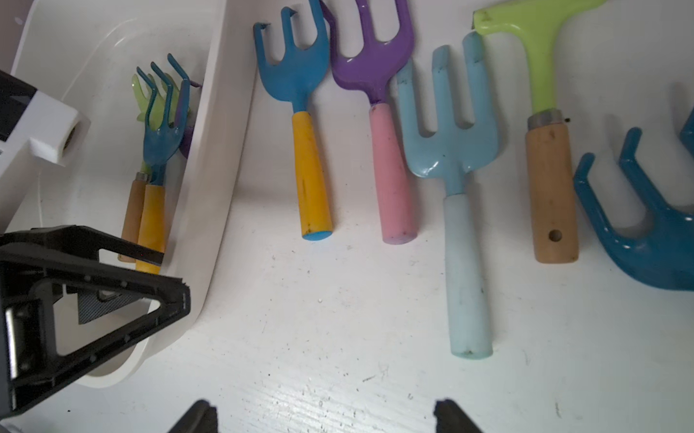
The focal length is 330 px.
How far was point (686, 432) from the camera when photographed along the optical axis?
19.7cm

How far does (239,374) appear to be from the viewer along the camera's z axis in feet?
0.910

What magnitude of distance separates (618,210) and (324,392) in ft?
0.765

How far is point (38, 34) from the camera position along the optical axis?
323 millimetres

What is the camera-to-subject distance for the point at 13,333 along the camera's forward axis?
0.393ft

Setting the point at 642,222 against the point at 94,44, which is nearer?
the point at 642,222

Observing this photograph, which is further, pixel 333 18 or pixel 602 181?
pixel 333 18

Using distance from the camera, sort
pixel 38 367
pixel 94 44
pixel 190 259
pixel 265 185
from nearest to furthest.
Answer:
pixel 38 367 → pixel 190 259 → pixel 265 185 → pixel 94 44

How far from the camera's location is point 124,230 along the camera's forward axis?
0.984 feet

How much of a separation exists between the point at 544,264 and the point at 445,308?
0.226ft

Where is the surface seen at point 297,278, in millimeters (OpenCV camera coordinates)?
(-43, 50, 276)

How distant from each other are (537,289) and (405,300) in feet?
0.284

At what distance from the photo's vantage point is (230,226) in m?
0.301

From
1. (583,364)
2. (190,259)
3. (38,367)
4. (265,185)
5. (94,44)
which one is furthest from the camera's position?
(94,44)

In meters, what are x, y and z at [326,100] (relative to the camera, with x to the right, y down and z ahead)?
(-0.020, -0.095, 0.292)

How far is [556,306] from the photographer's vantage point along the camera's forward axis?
223mm

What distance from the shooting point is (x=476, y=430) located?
0.081 m

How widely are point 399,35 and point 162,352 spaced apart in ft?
1.138

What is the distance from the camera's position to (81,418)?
1.055 ft

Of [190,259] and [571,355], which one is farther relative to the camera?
[190,259]

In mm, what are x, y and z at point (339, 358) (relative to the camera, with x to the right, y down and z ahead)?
(-7, 106, 256)

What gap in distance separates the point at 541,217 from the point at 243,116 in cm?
24.9

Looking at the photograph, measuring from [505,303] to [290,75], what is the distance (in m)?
0.244
